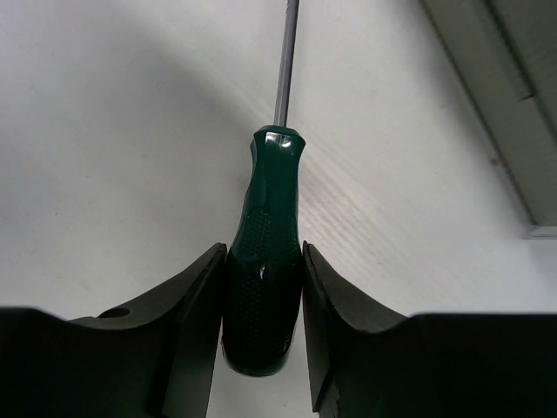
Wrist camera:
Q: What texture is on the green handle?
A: The handle has patches of small raised dots on its glossy surface.
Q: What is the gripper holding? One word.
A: Screwdriver
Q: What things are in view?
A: A screwdriver, black gripper fingers, a grey boxy object, a white surface
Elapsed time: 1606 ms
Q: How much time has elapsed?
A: The elapsed time is 1606 ms.
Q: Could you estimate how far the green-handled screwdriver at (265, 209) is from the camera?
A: 13.1 centimeters
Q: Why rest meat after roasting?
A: Resting lets the juices settle so that less runs out when the meat is cut.
